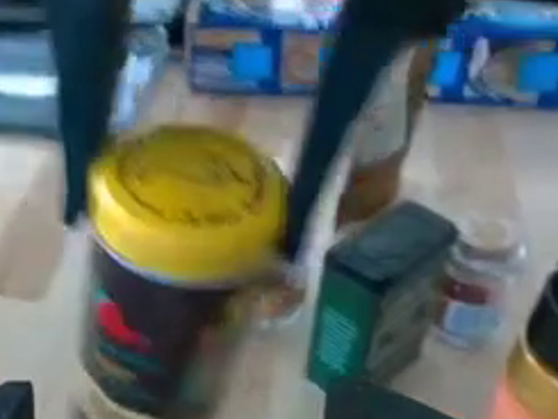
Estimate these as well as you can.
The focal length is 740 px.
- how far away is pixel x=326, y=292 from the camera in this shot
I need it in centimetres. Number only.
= 33.0
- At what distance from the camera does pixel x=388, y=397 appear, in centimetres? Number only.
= 9.9
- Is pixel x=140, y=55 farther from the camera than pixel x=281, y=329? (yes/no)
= yes
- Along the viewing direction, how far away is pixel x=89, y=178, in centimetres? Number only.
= 17.0
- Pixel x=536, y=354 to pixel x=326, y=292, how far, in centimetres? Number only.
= 8.7
